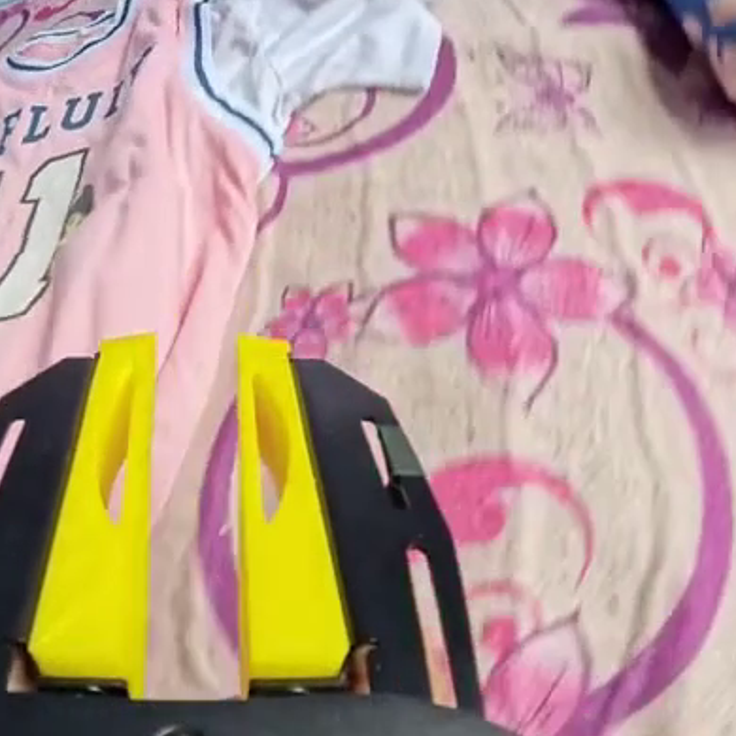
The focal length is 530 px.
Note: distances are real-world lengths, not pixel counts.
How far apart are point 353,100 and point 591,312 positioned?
225 mm

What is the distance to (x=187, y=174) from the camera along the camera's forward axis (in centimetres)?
34.7

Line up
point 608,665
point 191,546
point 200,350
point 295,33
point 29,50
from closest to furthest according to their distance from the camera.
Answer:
1. point 608,665
2. point 191,546
3. point 200,350
4. point 295,33
5. point 29,50

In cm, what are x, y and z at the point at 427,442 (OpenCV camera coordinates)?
(2.8, 3.3, 24.5)

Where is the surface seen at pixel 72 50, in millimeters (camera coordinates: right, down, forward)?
(-314, -371, 473)

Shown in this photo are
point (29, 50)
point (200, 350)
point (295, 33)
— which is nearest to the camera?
point (200, 350)

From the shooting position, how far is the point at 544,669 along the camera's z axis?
0.20m

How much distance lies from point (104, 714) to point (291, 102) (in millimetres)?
397

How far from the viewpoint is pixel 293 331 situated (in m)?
0.28

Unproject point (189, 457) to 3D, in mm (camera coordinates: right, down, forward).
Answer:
(-88, 46, 256)

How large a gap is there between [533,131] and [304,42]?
0.661ft

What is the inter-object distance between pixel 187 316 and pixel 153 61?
0.992ft

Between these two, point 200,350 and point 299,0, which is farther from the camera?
point 299,0

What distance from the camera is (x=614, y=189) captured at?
0.987 ft

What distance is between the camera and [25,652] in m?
0.05

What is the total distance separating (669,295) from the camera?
26.7 cm

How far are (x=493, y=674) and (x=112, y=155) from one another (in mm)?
431

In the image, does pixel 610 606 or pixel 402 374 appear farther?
pixel 402 374

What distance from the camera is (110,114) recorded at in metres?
0.41

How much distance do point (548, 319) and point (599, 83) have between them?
0.20m

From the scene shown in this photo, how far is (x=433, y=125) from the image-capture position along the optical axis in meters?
0.34

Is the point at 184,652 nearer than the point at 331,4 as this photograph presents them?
Yes

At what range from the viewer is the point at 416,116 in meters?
0.35
